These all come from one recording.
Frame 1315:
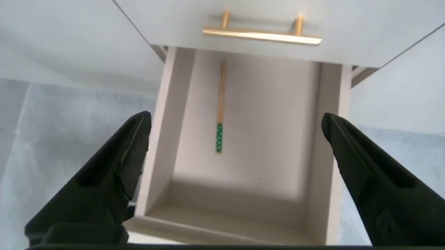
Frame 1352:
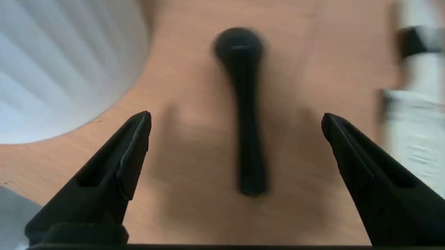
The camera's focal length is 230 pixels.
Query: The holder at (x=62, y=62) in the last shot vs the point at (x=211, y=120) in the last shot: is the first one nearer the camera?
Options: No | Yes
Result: Yes
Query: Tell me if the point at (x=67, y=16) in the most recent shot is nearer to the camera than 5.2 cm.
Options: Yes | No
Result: No
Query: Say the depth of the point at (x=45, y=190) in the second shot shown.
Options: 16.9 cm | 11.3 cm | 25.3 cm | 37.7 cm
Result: 16.9 cm
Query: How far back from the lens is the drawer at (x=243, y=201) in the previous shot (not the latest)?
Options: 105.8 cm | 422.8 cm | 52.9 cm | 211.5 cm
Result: 52.9 cm
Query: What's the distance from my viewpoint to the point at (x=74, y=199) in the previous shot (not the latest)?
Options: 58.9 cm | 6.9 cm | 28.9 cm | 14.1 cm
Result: 6.9 cm
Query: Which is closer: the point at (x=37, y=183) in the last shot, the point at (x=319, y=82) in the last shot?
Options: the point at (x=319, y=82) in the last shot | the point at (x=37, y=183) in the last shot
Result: the point at (x=37, y=183) in the last shot
